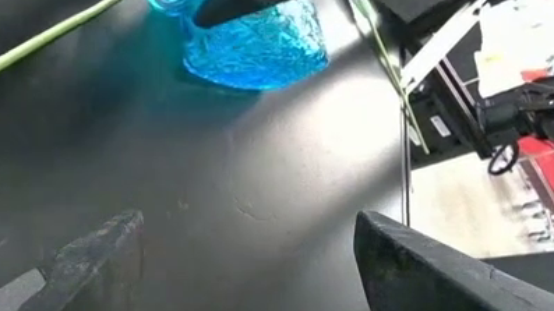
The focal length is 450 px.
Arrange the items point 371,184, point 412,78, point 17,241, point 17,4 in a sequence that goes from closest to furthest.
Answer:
point 17,241 < point 17,4 < point 371,184 < point 412,78

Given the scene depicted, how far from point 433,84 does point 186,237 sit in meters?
0.552

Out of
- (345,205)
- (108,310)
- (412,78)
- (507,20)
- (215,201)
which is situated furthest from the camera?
(507,20)

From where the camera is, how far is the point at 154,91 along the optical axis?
0.239 m

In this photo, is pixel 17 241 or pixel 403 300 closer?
pixel 403 300

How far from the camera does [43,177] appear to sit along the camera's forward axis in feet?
0.568

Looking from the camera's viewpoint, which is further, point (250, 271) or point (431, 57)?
point (431, 57)

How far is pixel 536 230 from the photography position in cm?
444.0

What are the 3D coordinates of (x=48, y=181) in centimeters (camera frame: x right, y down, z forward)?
(-9.3, 1.1, 17.4)

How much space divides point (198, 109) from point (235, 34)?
5.1 centimetres

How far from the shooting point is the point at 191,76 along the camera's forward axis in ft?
0.881

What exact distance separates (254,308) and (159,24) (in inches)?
6.77

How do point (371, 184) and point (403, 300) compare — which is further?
point (371, 184)

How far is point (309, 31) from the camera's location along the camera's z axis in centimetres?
26.4

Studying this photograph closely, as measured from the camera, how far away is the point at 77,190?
7.24 inches

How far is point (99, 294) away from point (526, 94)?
78.8cm

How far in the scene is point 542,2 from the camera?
9.747 feet

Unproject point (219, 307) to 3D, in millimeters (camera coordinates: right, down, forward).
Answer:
(-29, 77, 228)

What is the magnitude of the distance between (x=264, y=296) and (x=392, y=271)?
0.588 ft

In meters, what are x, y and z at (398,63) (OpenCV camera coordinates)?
(0.151, -0.117, 0.600)

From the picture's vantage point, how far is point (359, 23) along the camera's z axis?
0.542 meters

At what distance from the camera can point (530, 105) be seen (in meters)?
0.717

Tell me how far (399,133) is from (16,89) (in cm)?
42.8
